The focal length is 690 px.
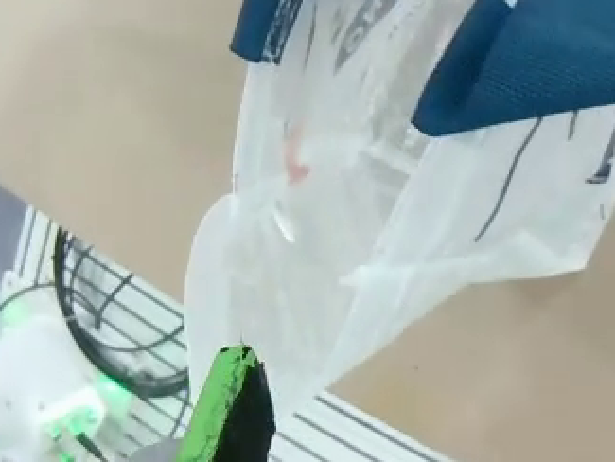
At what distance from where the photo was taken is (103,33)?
58.0 cm

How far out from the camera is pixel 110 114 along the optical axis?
570mm

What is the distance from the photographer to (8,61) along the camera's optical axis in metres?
0.650

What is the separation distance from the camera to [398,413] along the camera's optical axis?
45.2 centimetres

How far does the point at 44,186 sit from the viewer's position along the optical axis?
24.34 inches

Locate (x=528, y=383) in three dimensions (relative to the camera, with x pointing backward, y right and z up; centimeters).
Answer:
(-41.6, 13.9, -9.9)

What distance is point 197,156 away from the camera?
52.4cm

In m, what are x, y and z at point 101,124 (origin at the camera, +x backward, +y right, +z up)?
(-0.576, -0.180, 0.090)

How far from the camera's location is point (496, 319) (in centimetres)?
42.5

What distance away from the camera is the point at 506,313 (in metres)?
0.423

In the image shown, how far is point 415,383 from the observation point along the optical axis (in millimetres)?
447

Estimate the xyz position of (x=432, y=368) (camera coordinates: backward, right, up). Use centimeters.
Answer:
(-44.2, 8.1, -9.1)
